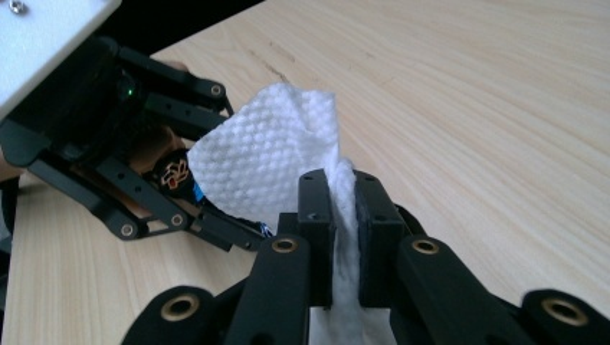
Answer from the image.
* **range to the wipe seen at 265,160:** 11.4 cm.
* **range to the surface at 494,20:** 29.5 cm.
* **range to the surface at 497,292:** 15.3 cm.
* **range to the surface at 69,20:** 9.9 cm.
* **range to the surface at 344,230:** 8.9 cm.
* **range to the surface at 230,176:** 11.4 cm.
